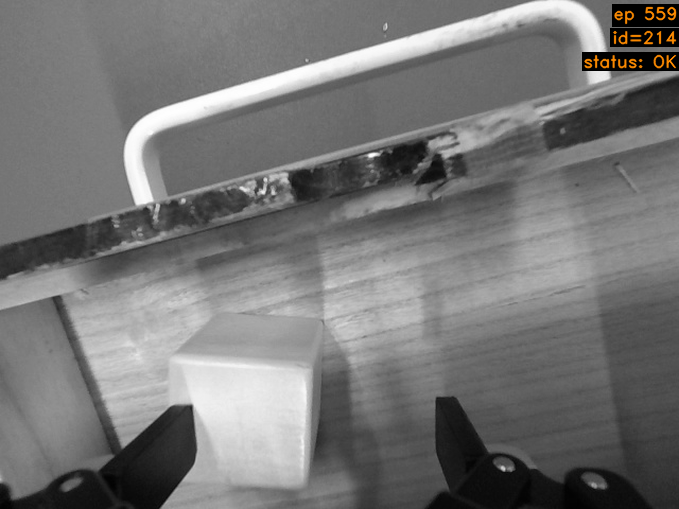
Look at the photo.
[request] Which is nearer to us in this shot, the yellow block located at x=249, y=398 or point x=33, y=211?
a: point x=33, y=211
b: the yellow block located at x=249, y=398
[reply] b
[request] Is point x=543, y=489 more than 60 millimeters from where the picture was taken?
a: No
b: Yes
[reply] b
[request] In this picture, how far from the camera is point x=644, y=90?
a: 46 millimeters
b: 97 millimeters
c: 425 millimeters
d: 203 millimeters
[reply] b
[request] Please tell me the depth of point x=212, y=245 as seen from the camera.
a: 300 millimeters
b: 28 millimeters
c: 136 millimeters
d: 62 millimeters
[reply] c
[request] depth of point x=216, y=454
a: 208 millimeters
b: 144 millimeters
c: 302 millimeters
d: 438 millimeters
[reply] b
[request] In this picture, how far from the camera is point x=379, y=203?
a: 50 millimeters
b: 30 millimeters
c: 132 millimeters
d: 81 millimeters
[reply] c
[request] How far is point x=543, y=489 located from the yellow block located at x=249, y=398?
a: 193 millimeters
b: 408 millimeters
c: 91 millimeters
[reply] c
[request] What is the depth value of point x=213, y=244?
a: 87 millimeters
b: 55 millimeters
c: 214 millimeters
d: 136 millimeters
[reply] d
